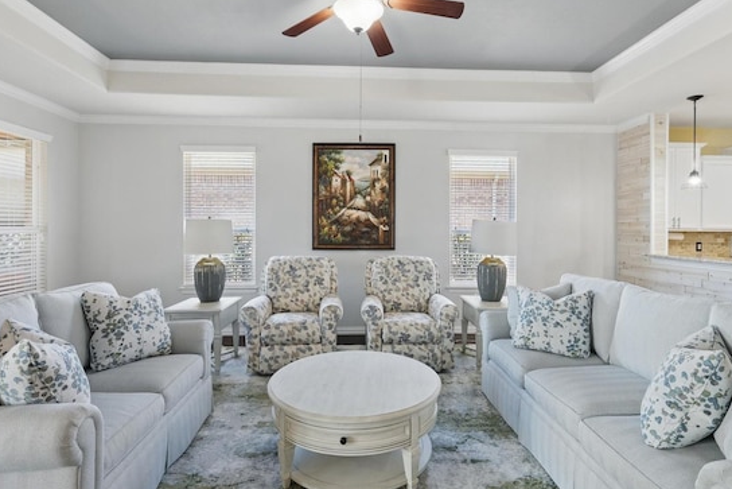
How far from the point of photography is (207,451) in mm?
2484

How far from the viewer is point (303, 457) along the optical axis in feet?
7.61

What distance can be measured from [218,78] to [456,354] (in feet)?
11.3

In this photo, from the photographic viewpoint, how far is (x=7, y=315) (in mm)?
1960

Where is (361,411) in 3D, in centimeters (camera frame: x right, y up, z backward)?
(-2, -77, -196)

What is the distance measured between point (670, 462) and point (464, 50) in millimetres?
3036

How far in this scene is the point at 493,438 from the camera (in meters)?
2.61

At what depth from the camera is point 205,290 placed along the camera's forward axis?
12.5 ft

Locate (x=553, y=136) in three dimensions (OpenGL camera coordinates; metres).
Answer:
(2.16, 1.24, -4.75)

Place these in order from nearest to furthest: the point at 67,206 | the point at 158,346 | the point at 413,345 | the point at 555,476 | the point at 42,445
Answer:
the point at 42,445
the point at 555,476
the point at 158,346
the point at 413,345
the point at 67,206

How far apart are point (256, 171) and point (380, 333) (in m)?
2.28

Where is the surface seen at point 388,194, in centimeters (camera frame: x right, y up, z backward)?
(25, 56, -464)

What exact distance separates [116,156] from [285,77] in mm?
2196

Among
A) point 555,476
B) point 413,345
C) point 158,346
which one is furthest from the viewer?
point 413,345

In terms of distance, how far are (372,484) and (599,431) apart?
3.48ft

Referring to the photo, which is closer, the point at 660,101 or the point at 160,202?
the point at 660,101

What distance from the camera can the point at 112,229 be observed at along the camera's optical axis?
15.0 feet

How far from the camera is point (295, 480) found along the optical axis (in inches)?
84.1

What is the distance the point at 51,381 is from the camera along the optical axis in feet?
5.47

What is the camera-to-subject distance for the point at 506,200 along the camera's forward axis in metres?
4.84

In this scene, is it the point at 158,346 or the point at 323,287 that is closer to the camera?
the point at 158,346

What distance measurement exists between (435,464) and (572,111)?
3527 millimetres
